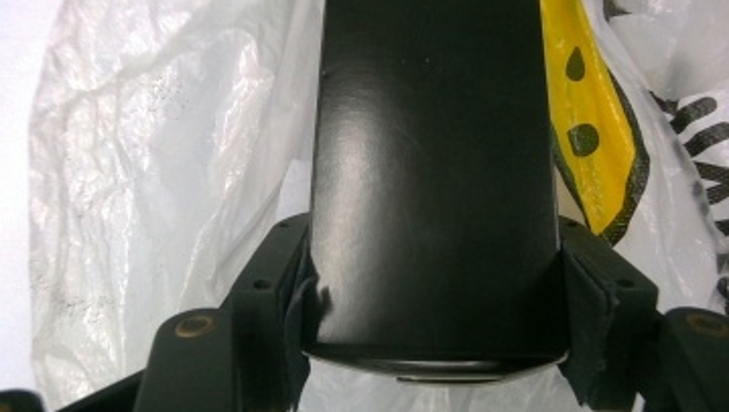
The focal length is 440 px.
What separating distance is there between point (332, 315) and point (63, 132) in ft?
0.651

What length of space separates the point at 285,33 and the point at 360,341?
0.183 m

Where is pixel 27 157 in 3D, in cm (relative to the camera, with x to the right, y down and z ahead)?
(-15.8, -2.3, 21.3)

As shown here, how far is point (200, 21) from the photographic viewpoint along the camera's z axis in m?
0.225

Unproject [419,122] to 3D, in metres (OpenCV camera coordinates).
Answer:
(0.012, -0.018, 0.095)

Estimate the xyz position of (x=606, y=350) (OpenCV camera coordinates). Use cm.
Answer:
(3.9, 2.3, 6.9)

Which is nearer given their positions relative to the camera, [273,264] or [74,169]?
[273,264]

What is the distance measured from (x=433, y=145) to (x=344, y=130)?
0.019m

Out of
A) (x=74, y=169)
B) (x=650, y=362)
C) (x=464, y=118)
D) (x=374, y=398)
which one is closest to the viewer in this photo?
(x=650, y=362)

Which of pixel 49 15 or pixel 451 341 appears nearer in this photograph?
pixel 451 341

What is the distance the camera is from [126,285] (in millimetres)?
192

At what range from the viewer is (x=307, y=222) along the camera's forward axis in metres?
0.100

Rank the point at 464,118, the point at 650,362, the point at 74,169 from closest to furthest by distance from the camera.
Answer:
the point at 650,362
the point at 464,118
the point at 74,169

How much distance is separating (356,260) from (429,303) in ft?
0.053

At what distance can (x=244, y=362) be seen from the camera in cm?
7.4

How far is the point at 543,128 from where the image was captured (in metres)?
0.093

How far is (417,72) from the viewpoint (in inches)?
3.85

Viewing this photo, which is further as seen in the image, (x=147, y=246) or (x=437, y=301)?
(x=147, y=246)

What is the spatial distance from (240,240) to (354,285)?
12.0 cm

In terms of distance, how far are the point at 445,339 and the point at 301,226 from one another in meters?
0.039

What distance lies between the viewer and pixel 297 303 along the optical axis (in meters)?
0.080

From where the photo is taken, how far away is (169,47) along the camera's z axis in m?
0.222

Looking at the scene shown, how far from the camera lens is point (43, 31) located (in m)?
0.233
